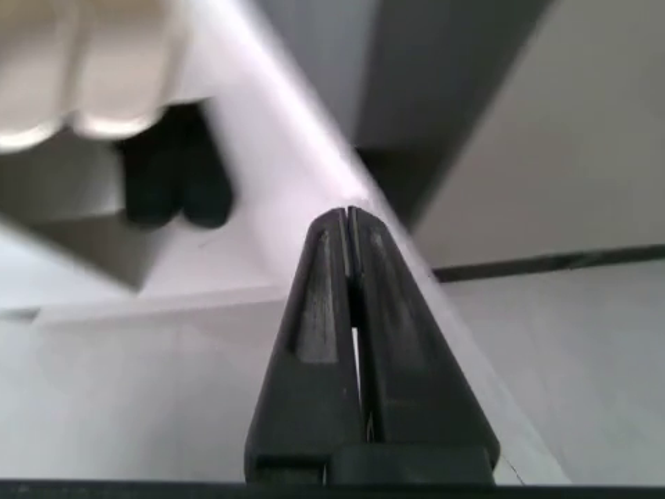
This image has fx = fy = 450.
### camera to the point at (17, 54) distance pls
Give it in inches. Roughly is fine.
15 inches.

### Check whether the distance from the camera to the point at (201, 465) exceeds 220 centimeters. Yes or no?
No.

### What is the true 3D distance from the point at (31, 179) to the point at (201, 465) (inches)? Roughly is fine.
25 inches.

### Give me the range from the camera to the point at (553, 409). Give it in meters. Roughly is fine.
0.98 meters.

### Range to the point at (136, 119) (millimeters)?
382 millimeters.

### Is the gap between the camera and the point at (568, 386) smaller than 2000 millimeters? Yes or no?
Yes.

